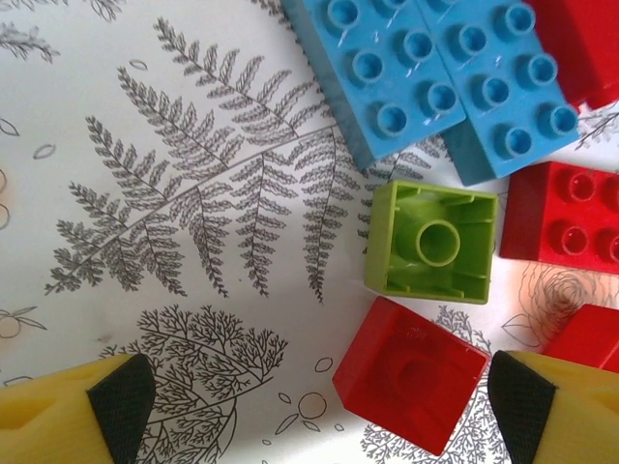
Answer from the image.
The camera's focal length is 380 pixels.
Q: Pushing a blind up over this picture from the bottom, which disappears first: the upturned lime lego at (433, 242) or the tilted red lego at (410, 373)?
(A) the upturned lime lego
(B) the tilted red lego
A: B
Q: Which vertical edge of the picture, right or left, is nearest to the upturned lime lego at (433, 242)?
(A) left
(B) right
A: B
